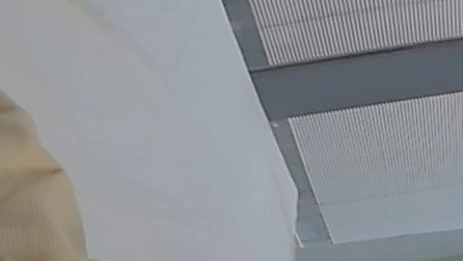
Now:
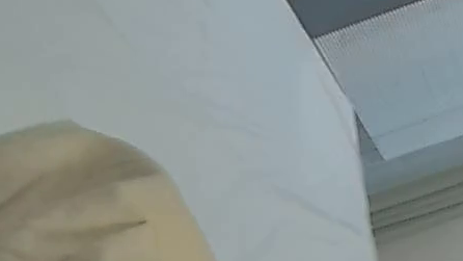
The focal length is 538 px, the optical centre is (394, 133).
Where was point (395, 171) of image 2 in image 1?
[329, 258]
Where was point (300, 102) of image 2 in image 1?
[245, 181]
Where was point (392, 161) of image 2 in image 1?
[331, 247]
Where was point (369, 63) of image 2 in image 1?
[326, 144]
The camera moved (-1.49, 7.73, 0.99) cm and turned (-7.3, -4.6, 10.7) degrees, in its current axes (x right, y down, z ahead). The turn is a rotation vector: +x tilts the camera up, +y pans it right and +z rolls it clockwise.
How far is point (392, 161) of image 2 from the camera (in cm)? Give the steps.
In image 1: (331, 247)
Lens distortion: small
Without the rotation = (331, 247) rotated by (7.3, 4.6, -10.7) degrees = (390, 182)
Disparity in y = 182 − 161 = 21 px
Pixels from centre = 182 − 133 = 49 px
Depth = (focal length × move down − pixels from centre × move ahead) ÷ disparity = (538 × 7.73 − 49 × 0.99) ÷ 21 = (4158.74 − 48.51) ÷ 21 = 4110.23 ÷ 21 = 195.7 cm
